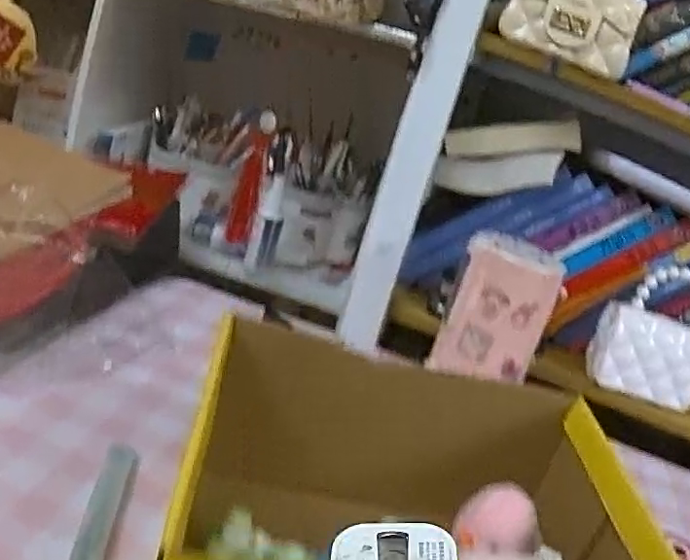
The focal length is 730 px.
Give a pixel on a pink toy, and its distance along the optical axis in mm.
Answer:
[499,521], 376 mm

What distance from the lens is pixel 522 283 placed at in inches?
22.90

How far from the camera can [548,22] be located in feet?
2.068

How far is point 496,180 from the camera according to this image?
0.719 m

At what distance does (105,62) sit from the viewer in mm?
845

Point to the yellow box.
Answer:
[221, 453]

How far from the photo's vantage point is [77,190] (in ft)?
2.337

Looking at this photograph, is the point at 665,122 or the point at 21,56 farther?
the point at 21,56

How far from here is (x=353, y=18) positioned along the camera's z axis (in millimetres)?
706

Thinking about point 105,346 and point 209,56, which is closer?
point 105,346

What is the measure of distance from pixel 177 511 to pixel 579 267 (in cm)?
59.9

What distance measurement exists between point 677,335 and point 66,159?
680 mm

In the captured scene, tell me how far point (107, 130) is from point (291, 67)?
0.888 ft

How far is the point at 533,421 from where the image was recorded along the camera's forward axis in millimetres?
463

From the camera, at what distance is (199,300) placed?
0.730 m

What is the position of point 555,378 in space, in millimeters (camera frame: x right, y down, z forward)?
(216, 98, 722)

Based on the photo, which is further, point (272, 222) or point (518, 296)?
point (272, 222)

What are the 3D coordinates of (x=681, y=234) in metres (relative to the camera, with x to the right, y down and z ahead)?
(0.358, -0.060, 0.724)

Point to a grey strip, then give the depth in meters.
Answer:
(94, 541), 0.378 meters

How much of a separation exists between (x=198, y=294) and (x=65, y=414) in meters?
0.269
